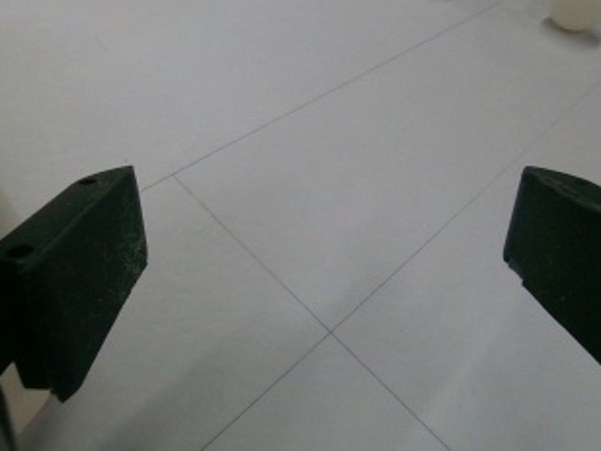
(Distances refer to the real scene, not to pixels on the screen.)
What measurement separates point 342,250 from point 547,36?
9.46 inches

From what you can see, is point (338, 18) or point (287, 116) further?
point (338, 18)

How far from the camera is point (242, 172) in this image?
0.588 feet

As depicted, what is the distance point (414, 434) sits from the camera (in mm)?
122

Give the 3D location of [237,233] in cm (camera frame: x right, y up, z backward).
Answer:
(-2.4, -0.3, -16.0)

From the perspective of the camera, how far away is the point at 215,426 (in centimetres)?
11.8

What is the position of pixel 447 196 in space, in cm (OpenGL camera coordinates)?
(6.4, 1.3, -18.3)

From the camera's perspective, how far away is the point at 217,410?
12.1 cm

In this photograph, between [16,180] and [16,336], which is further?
[16,180]

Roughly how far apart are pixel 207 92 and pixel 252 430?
0.519 ft

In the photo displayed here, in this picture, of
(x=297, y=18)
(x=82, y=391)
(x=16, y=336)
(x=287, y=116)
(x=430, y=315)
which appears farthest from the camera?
(x=297, y=18)

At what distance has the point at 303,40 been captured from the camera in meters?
0.251

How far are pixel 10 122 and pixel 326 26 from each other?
0.183 meters

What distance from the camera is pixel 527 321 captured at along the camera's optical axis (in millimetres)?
149

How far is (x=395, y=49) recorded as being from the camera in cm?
25.5

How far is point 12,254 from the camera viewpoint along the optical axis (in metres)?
0.064

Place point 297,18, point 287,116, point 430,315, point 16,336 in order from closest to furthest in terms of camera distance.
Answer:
1. point 16,336
2. point 430,315
3. point 287,116
4. point 297,18

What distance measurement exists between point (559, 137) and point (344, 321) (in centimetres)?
16.0

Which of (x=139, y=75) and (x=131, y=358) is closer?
(x=131, y=358)

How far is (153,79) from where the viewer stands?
0.214 meters

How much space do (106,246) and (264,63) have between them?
17.8cm

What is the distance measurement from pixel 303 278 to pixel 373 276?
2.6 centimetres

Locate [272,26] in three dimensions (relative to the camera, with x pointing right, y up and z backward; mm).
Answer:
(-17, 122, -258)
